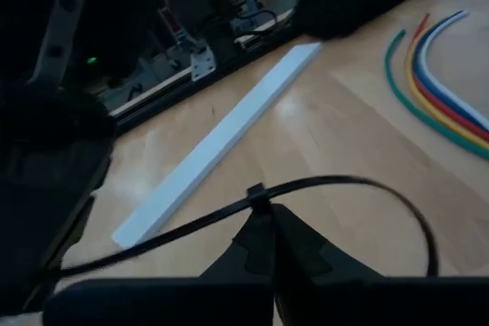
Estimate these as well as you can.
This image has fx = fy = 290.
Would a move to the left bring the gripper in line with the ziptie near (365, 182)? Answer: no
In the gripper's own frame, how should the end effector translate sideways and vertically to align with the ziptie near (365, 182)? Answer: right by 8.4cm, down by 3.9cm
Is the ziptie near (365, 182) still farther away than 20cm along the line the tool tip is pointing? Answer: no
